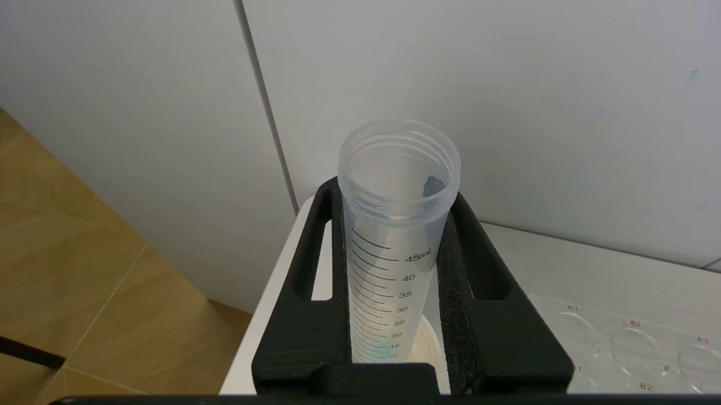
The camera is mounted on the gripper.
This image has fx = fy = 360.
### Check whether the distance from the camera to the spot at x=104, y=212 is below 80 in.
Yes.

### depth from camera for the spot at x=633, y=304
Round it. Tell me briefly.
The spot at x=633, y=304 sits 12 in from the camera.

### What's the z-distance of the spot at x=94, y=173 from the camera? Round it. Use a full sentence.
Along the camera's viewing axis, the spot at x=94, y=173 is 22 in out.

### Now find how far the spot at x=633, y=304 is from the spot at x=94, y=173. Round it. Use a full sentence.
A string stretched from the spot at x=94, y=173 to the spot at x=633, y=304 would measure 28 in.

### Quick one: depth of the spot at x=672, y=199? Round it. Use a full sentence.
The photo places the spot at x=672, y=199 at a depth of 11 in.

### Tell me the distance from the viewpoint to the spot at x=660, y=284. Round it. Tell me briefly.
The camera depth at the spot at x=660, y=284 is 12 in.

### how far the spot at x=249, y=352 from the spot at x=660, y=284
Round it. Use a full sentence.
Measured in 3D, the distance from the spot at x=249, y=352 to the spot at x=660, y=284 is 14 in.

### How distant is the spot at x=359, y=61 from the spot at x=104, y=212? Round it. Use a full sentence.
distance from the spot at x=104, y=212 to the spot at x=359, y=61 is roughly 55 in

